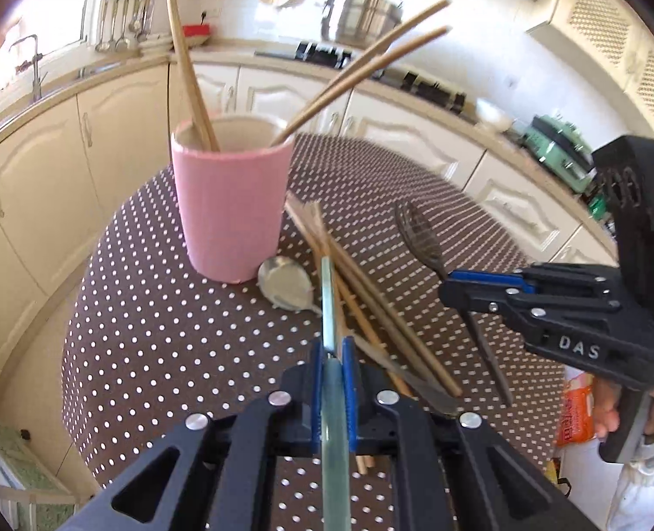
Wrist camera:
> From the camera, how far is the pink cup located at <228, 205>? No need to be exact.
approx. 14 centimeters
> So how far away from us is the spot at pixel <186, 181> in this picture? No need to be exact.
approx. 13 centimeters
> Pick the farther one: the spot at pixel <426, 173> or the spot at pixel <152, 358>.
the spot at pixel <426, 173>
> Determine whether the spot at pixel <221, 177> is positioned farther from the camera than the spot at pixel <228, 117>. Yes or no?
no
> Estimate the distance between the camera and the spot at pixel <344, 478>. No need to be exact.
approx. 7 centimeters
